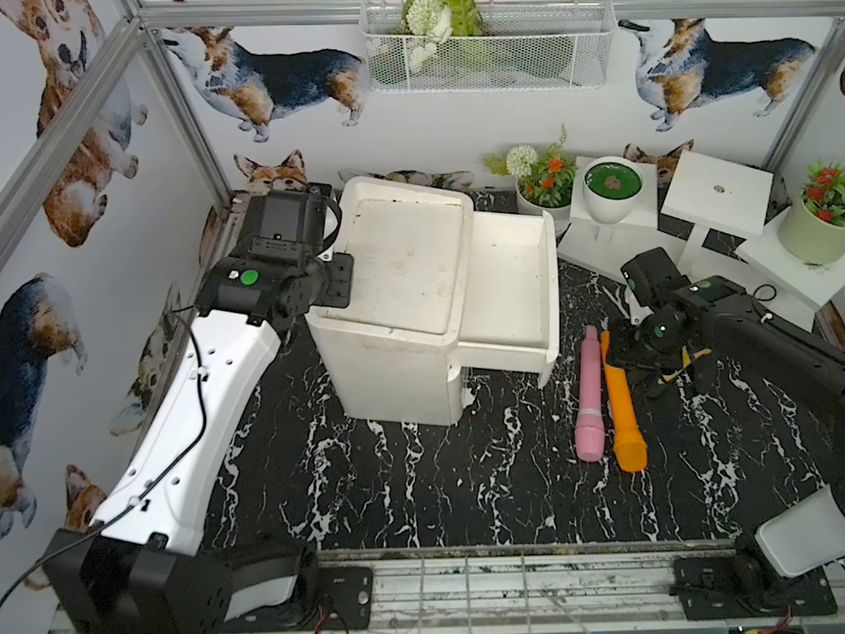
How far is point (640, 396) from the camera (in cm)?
93.7
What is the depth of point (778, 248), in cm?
93.7
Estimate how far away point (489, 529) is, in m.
0.81
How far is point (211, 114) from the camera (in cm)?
110.7
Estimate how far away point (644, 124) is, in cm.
113.3
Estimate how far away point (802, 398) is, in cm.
53.2
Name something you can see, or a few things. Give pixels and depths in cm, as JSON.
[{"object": "green pot red flowers", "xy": [817, 229], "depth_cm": 84.4}, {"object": "white cup green inside", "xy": [611, 186], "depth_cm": 92.6}]
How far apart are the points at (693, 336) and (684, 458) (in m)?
0.32
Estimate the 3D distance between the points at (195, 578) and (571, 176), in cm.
80.0
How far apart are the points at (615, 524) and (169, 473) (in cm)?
63.2
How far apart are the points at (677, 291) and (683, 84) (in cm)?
58.0
